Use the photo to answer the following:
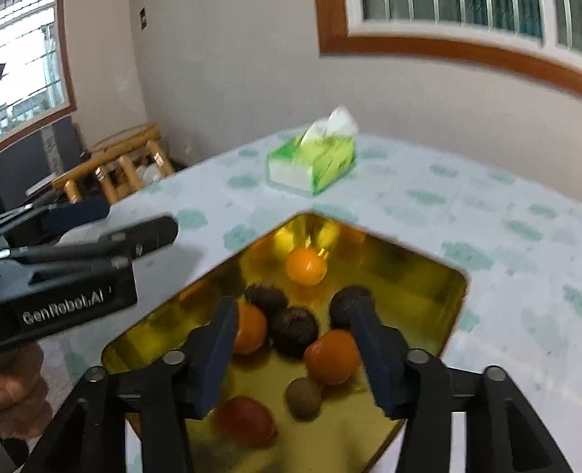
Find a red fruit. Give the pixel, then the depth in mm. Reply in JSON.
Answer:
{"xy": [247, 420], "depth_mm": 139}

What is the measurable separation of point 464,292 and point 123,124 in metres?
2.883

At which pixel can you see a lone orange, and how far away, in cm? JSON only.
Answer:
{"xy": [306, 266], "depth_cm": 24.8}

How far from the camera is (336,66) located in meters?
0.822

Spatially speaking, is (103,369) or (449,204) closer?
(103,369)

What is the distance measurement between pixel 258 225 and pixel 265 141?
0.378 meters

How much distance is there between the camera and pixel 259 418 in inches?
5.54

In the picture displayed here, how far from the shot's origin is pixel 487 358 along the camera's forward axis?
170mm

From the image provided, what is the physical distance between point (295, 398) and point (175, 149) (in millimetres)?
2311

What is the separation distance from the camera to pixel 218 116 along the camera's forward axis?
4.761 ft

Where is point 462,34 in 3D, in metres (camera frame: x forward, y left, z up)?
(0.540, -0.505, 0.594)

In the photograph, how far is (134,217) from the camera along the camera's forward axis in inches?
16.13

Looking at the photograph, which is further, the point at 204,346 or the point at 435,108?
the point at 435,108

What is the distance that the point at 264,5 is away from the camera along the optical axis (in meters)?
0.858

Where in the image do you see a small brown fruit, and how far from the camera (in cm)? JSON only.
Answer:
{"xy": [304, 398], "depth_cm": 15.7}

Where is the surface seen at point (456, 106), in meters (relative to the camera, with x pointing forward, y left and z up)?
(0.615, -0.461, 0.361)

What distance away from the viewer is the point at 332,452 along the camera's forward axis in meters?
0.137

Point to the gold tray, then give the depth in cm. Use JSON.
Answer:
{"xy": [455, 282], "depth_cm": 19.5}

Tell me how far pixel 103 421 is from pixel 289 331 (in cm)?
15.6

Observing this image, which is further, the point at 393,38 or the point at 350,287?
the point at 393,38

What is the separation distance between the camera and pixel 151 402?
58mm
